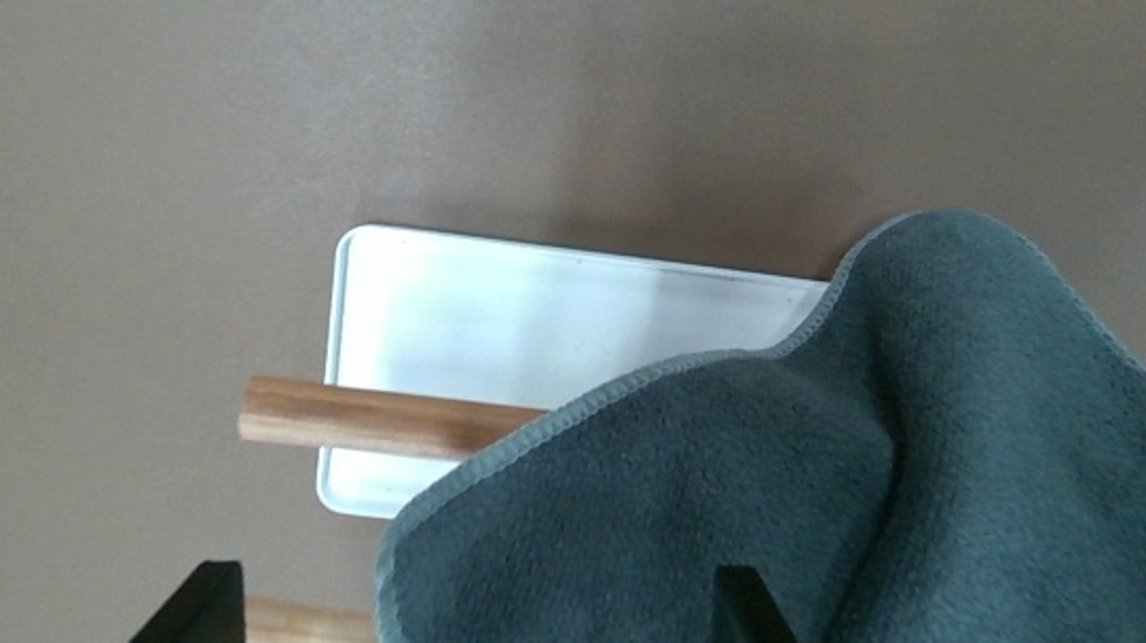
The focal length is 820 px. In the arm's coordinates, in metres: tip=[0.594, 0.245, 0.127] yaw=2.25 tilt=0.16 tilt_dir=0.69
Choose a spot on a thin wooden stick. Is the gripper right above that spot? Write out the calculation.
Thin wooden stick: at (303, 413)
Going straight down, the gripper lands at: (481, 583)
Offset right in the image ~ -0.040 m
Offset up in the image ~ 0.026 m
Image right, in the arm's axes = (cos(yaw), sin(yaw)) = (cos(2.25), sin(2.25)) = (-0.628, 0.778)
Image up, in the arm's axes = (-sin(yaw), cos(yaw)) = (-0.778, -0.628)
Move = offset right * image right + offset up * image up = -0.040 * (-0.628, 0.778) + 0.026 * (-0.778, -0.628) = (0.005, -0.047) m
Target = tip + move = (0.594, 0.245) + (0.005, -0.047) = (0.599, 0.198) m
Length of the move = sqrt(0.005**2 + (-0.047)**2) = 0.047 m
Lined up (within 0.02 m)? 0.047 >= 0.02, so no
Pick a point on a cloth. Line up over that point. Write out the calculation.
Cloth: at (952, 474)
Going straight down, the gripper lands at: (481, 583)
Offset right in the image ~ 0.100 m
Offset up in the image ~ 0.014 m
Image right, in the arm's axes = (cos(yaw), sin(yaw)) = (cos(2.25), sin(2.25)) = (-0.628, 0.778)
Image up, in the arm's axes = (-sin(yaw), cos(yaw)) = (-0.778, -0.628)
Move = offset right * image right + offset up * image up = 0.100 * (-0.628, 0.778) + 0.014 * (-0.778, -0.628) = (-0.074, 0.069) m
Target = tip + move = (0.594, 0.245) + (-0.074, 0.069) = (0.520, 0.314) m
Length of the move = sqrt((-0.074)**2 + 0.069**2) = 0.101 m
Lined up to begin with (within 0.02 m)? 0.101 >= 0.02, so no
